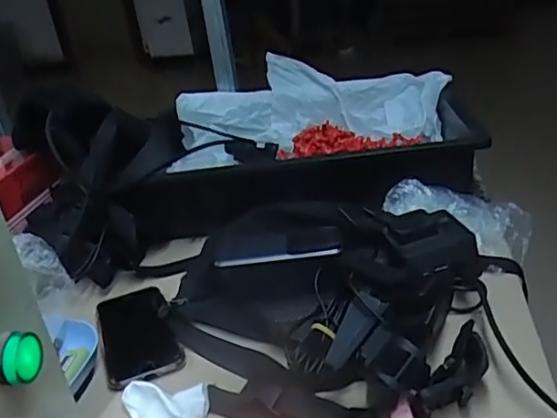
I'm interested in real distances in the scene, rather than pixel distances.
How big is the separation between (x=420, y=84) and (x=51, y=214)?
1.795 feet

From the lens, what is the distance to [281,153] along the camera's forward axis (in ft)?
2.823

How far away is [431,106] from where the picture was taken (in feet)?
2.605

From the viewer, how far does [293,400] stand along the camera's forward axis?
0.430m

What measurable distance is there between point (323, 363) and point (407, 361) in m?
0.073

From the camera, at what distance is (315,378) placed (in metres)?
0.438

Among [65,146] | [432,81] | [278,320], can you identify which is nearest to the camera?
[278,320]

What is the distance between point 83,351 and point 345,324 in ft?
0.793

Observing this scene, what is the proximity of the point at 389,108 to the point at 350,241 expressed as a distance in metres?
0.357

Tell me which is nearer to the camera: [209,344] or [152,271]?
[209,344]

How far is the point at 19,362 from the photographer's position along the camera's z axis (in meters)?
0.308

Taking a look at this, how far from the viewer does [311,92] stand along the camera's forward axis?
3.038 feet

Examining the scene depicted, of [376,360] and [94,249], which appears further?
[94,249]

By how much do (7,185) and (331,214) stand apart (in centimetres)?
41.9

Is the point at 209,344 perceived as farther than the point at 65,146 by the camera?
No

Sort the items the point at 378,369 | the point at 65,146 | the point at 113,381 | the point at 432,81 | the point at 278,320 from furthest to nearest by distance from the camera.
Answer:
1. the point at 432,81
2. the point at 65,146
3. the point at 278,320
4. the point at 113,381
5. the point at 378,369

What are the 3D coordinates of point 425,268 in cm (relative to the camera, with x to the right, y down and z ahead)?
(13.4, 5.5, 52.3)

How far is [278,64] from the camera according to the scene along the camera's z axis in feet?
3.145

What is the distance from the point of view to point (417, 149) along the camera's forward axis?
0.619 metres

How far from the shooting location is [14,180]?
73.2 centimetres

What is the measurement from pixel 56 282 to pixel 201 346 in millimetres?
164

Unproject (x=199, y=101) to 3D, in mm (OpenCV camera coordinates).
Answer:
(-132, -179, 951)

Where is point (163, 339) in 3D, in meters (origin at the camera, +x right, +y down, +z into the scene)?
(-0.106, 0.121, 0.529)
